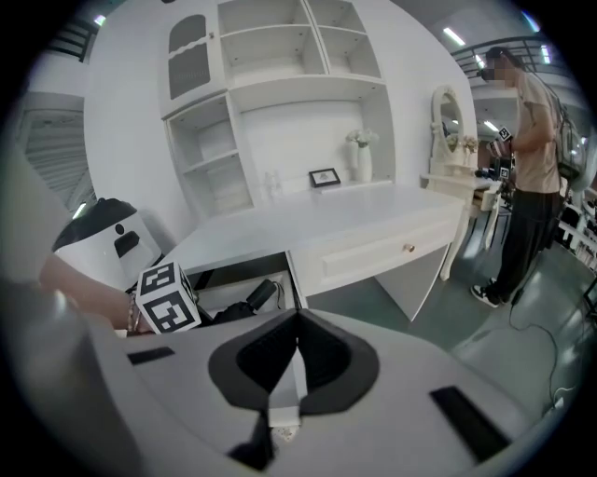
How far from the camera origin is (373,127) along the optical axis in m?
0.596

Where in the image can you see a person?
(527, 169)

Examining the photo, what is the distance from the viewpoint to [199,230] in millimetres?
482

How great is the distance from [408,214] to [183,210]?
40.75 inches

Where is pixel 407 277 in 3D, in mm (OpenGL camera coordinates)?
(613, -215, -679)

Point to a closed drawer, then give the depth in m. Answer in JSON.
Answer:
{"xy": [373, 256], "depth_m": 0.311}

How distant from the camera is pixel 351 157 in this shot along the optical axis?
2.479ft

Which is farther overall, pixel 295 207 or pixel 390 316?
pixel 390 316

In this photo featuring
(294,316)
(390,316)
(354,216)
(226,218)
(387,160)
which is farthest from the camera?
(390,316)

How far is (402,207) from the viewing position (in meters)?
0.317

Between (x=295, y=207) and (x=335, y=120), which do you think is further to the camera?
(x=335, y=120)

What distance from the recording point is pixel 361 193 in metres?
0.508

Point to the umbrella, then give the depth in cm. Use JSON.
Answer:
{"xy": [254, 301], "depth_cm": 26.2}

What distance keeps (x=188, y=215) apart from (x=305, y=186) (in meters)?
0.718

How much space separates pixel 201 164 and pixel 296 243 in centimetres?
51.6

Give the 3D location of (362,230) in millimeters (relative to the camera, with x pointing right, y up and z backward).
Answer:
(122, 18, -263)

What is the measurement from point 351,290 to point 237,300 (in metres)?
0.865

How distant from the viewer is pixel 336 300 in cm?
94.7

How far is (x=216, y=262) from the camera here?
240 millimetres

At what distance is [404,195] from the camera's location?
411 mm
